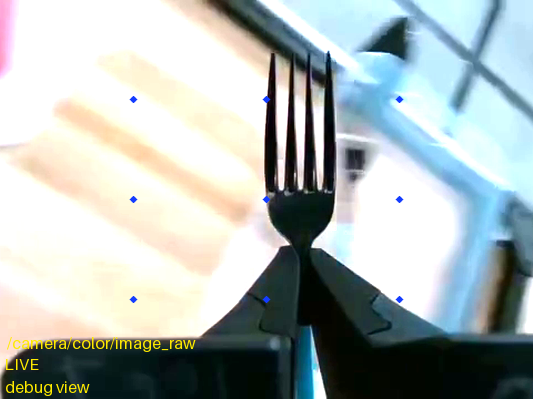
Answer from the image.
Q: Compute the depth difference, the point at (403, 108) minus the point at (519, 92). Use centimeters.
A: -152.7
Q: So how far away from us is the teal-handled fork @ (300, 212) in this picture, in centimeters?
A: 10.6
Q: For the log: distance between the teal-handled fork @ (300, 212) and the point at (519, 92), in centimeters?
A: 216.9
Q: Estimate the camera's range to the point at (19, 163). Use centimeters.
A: 22.2
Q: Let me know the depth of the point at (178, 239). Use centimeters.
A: 24.6
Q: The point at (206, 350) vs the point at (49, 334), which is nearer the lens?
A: point at (206, 350)
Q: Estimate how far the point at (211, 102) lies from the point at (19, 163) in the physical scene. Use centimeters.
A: 13.1
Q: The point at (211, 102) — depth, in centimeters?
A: 27.2
